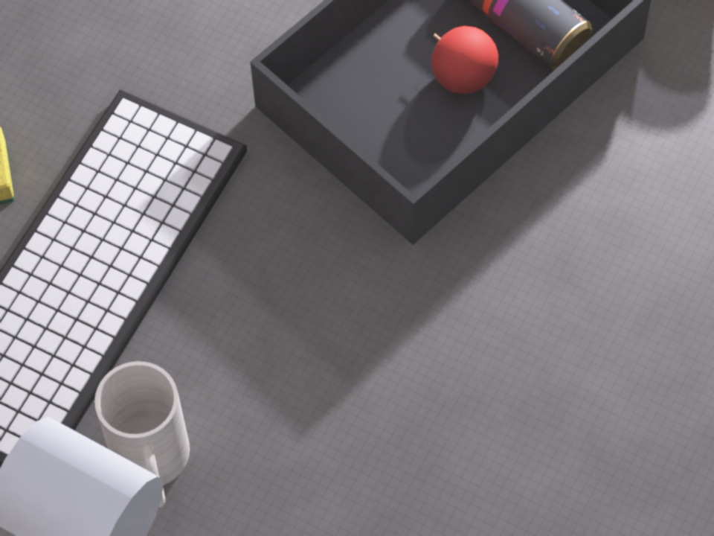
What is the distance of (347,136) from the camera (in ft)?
6.307

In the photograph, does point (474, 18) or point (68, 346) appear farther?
point (474, 18)

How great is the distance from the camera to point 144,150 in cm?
190.7

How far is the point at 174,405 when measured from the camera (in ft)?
5.555

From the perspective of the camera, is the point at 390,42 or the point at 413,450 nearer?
the point at 413,450

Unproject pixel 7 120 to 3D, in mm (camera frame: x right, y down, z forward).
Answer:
(-314, -133, 1940)

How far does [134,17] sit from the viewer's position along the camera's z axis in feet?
6.521

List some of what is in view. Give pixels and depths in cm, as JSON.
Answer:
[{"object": "keyboard", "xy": [102, 257], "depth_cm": 185.6}]

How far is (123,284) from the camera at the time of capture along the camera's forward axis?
184.7cm

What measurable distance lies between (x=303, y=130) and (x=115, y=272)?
8.13 inches

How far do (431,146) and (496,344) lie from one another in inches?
7.88

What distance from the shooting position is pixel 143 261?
1853mm

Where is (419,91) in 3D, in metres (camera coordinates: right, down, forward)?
(0.057, -0.159, 1.942)

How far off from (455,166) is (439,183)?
0.065 feet

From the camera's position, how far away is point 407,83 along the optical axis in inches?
76.65

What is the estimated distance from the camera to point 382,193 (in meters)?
1.847

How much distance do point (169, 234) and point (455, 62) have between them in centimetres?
29.3
